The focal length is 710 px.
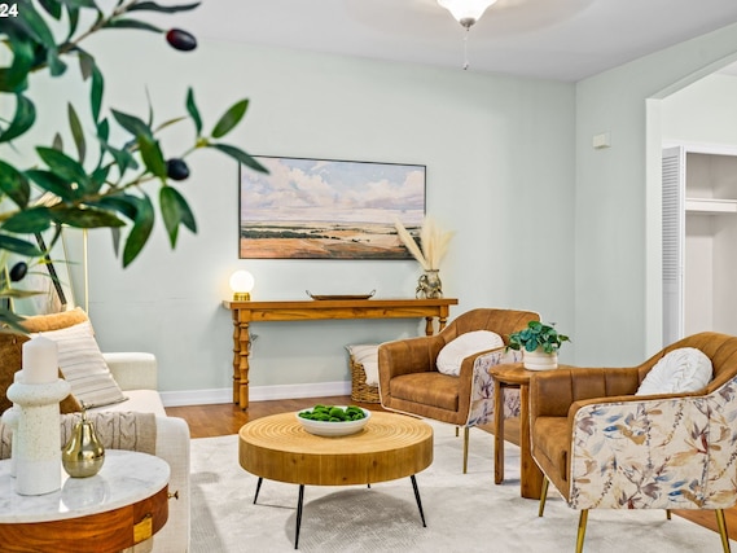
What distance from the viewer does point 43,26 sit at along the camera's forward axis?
51cm

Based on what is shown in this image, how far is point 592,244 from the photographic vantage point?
21.5 feet

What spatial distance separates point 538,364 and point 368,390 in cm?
238

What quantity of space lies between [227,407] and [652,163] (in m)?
4.00

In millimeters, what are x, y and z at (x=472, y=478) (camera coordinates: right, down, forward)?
(519, 1011, 3538)

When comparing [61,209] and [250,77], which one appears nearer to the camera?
[61,209]

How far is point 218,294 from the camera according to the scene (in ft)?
18.2

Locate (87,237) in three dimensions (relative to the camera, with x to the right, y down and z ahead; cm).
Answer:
(-200, -28, 504)

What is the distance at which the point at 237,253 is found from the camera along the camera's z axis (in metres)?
5.60

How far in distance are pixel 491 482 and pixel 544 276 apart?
3.51 metres

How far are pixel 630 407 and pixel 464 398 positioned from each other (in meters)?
1.25

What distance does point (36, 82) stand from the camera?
5031mm

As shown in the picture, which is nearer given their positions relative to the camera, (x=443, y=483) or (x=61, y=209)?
(x=61, y=209)

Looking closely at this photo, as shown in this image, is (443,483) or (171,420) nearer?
(171,420)

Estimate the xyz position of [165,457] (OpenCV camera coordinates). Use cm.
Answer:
(-62, 56, 218)

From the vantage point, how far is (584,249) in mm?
6655

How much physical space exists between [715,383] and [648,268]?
12.0 ft

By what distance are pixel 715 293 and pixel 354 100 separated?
13.7 feet

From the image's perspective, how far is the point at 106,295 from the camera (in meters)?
5.24

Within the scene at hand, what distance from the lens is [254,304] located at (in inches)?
205

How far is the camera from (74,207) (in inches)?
20.5

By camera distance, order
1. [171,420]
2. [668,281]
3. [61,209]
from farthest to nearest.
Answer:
1. [668,281]
2. [171,420]
3. [61,209]

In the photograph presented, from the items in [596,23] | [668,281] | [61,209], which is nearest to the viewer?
[61,209]
